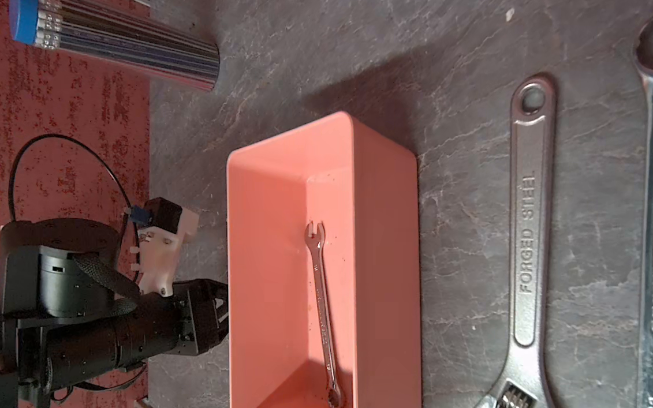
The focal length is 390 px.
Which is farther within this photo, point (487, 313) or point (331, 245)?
point (331, 245)

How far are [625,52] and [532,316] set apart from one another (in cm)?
15.2

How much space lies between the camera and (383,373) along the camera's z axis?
251 mm

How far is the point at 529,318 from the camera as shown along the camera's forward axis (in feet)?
0.754

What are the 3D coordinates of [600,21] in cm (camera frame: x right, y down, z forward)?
(16.1, -9.9, 22.5)

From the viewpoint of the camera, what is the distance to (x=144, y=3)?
2.646ft

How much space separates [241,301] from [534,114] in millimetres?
270

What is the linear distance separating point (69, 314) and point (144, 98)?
0.605 meters

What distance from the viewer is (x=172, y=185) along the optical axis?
67.8cm

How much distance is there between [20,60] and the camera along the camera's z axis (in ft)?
2.325

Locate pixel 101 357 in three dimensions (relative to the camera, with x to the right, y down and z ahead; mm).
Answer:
(-186, 121, 334)

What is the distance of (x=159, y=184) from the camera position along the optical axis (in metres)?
0.720

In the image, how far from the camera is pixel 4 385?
0.291 metres

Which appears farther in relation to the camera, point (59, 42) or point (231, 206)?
point (59, 42)

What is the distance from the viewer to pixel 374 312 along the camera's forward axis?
250 millimetres

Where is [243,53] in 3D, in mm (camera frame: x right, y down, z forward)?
(-100, -172, 528)

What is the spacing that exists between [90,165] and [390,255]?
0.676 metres

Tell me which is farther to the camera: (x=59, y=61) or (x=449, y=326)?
(x=59, y=61)

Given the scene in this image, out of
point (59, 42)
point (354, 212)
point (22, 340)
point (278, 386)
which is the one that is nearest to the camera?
point (354, 212)

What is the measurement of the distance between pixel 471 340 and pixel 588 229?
104 mm

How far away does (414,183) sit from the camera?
30.6 centimetres

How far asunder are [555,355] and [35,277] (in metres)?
0.357

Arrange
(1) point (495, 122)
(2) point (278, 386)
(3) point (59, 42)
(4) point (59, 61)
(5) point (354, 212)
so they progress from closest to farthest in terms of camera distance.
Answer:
1. (5) point (354, 212)
2. (1) point (495, 122)
3. (2) point (278, 386)
4. (3) point (59, 42)
5. (4) point (59, 61)
